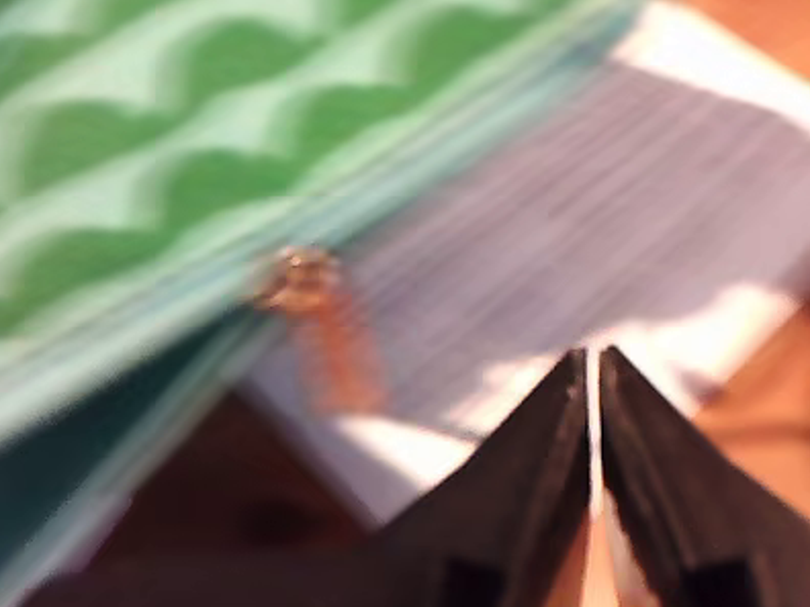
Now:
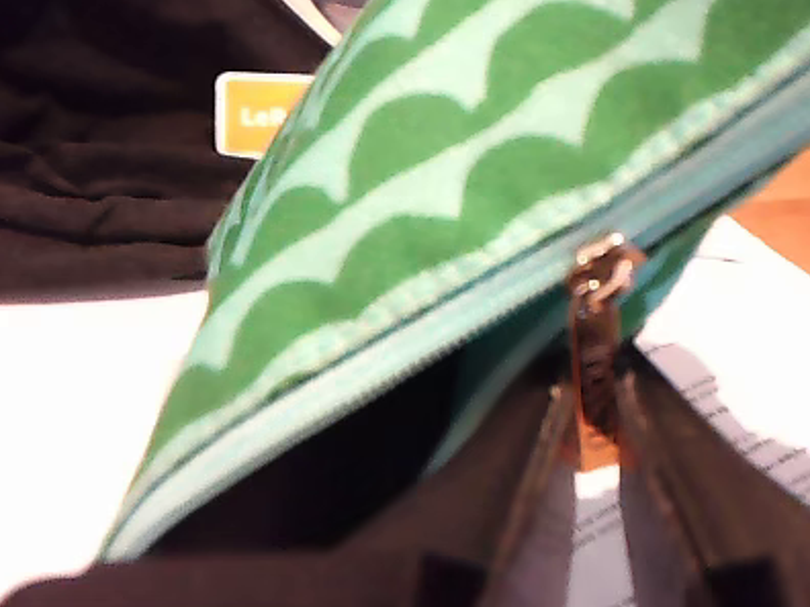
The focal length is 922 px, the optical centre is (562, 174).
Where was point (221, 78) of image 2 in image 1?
out of view
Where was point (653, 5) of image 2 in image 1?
moved
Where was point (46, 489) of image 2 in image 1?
out of view
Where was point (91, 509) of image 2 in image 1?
out of view
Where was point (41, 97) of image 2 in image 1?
out of view
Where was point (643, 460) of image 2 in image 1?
on the gripper
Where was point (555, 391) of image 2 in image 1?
on the gripper
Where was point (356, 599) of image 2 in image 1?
on the gripper
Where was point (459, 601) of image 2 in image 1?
on the gripper
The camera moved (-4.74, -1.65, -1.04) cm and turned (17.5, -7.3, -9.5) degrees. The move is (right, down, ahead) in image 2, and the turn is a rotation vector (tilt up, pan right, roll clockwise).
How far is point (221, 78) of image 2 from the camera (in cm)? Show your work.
In image 1: out of view, so can't triangulate
Estimated depth ~ 38.5 cm
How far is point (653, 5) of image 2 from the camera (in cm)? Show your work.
In image 1: it moved, so can't triangulate
Estimated depth ~ 9.3 cm
